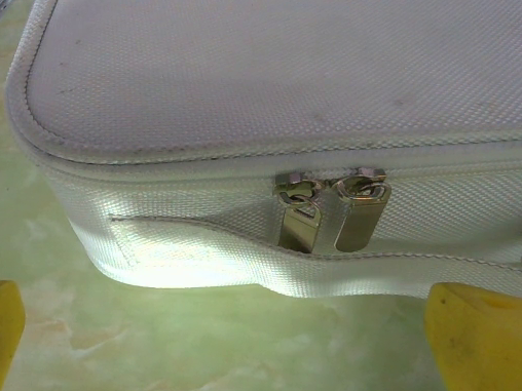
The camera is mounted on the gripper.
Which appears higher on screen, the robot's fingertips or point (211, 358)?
The robot's fingertips
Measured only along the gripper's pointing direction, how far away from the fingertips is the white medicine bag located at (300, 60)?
49 millimetres
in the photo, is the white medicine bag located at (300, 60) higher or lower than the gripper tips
Higher
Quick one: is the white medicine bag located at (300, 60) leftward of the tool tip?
No
